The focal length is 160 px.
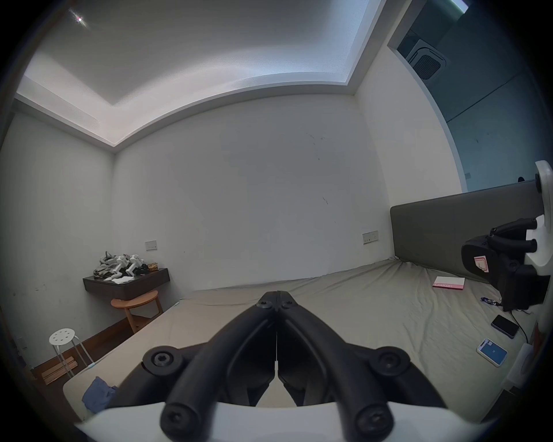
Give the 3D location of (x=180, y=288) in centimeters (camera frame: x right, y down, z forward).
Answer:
(-98.1, 68.3, 138.6)

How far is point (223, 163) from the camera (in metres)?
1.411

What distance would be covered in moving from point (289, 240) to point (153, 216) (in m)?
1.424

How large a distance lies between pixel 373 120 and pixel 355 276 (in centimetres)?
152.9

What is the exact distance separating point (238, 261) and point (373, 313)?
1110 mm

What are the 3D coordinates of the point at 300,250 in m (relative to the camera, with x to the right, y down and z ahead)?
(0.206, 0.251, 1.382)

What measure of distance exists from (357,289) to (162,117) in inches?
96.76

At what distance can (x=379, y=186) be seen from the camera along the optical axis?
1387 mm

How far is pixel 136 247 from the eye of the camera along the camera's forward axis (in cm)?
140.0

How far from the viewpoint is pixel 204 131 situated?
4.674ft

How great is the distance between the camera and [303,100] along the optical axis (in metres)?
1.425

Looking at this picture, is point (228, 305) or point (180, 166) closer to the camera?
point (228, 305)

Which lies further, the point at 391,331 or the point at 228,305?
the point at 228,305

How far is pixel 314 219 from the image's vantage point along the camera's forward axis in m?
1.388

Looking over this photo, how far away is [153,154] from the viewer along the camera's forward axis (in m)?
1.425

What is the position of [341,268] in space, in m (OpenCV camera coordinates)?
(0.582, 0.427, 1.372)

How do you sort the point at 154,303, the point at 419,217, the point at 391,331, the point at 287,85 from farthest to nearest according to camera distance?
the point at 287,85, the point at 154,303, the point at 419,217, the point at 391,331

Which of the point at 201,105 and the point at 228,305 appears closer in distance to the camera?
the point at 228,305

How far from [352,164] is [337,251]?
0.829m

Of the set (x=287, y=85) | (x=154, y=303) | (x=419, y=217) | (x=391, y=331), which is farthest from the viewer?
(x=287, y=85)

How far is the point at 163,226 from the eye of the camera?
140.2cm

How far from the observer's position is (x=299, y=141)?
141.0 centimetres

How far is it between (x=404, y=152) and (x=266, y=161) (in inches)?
48.45
